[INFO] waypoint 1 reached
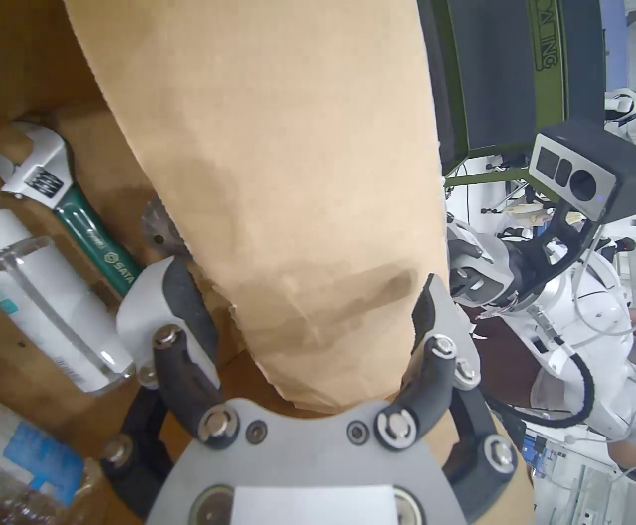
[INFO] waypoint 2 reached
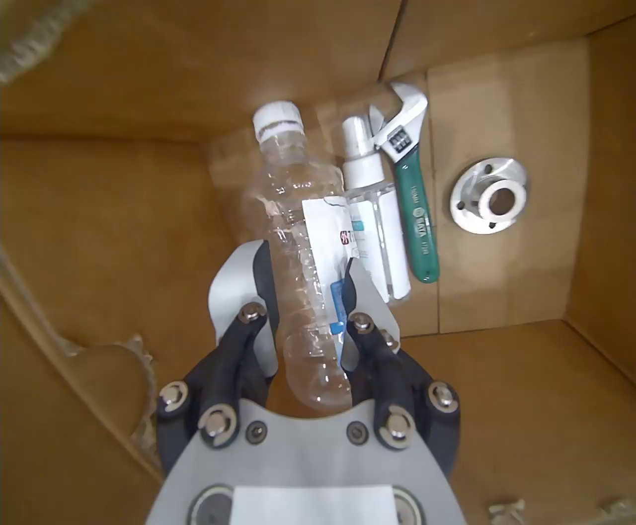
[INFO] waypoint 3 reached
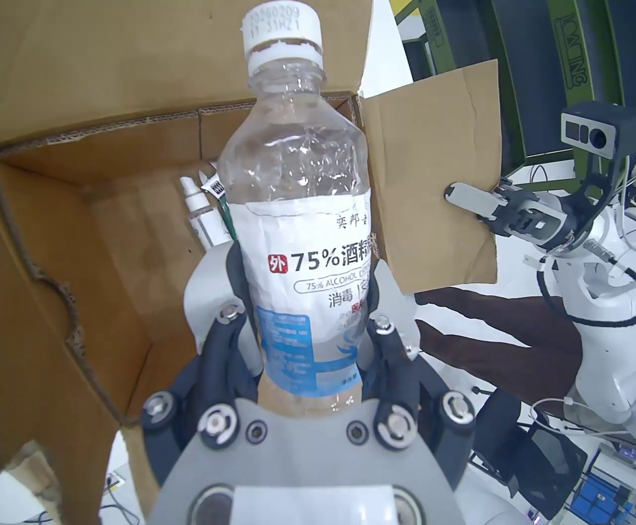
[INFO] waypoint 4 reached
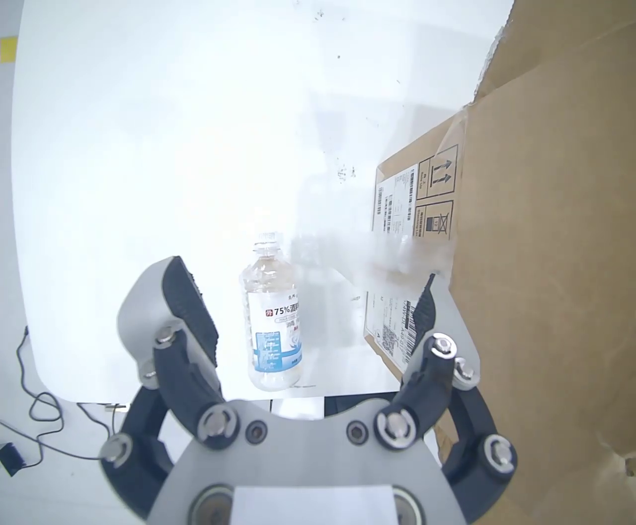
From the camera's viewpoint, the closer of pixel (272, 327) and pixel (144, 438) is pixel (144, 438).
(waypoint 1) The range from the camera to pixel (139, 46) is 7 centimetres.
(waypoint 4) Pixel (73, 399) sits 30 centimetres from the camera.
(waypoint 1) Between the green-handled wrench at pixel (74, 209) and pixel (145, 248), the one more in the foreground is the green-handled wrench at pixel (74, 209).
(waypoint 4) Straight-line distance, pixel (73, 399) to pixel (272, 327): 31 centimetres.
